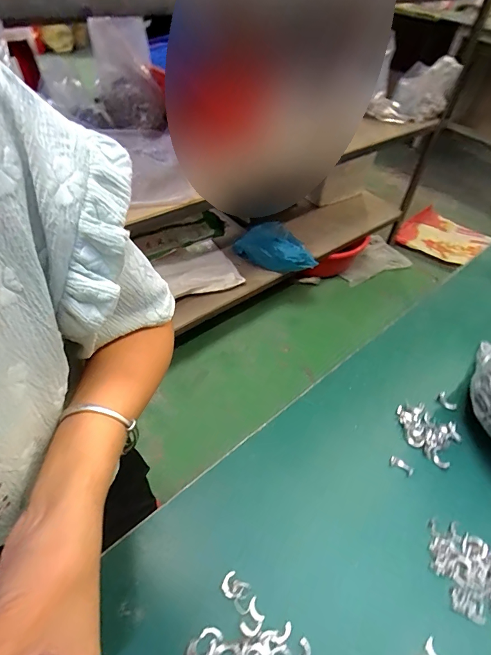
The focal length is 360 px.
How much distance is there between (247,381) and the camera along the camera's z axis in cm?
116.1

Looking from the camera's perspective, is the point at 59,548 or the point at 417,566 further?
the point at 417,566

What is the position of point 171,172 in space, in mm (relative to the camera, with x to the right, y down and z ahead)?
(-172, -359, 840)

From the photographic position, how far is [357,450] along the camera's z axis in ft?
1.106

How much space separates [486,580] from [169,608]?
9.09 inches

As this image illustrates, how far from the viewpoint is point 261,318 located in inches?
56.12

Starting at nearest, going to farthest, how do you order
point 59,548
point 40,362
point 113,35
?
point 59,548
point 40,362
point 113,35

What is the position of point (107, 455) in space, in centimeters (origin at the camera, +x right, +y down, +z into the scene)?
(-9.1, 8.5, 24.0)

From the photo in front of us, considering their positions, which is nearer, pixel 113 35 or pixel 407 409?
pixel 407 409

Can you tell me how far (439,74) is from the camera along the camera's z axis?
1.063 meters

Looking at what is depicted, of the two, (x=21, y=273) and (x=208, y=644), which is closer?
(x=21, y=273)

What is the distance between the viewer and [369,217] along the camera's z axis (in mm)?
1581

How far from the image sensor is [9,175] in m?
0.173

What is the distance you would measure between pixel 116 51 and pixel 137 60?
6.8 centimetres

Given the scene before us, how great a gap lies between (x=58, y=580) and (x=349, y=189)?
61.49 inches

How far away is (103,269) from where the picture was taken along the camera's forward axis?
0.223 m

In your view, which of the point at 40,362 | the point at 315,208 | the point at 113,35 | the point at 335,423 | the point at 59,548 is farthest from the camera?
the point at 315,208

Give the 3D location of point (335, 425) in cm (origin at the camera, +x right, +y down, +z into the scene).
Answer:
(8.6, 9.4, 35.0)

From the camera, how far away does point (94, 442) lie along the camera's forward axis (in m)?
0.241

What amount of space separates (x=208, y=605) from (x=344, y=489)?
138mm

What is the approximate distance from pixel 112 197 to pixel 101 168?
1.6cm

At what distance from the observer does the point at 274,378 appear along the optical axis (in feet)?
3.822

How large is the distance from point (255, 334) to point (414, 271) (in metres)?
0.808
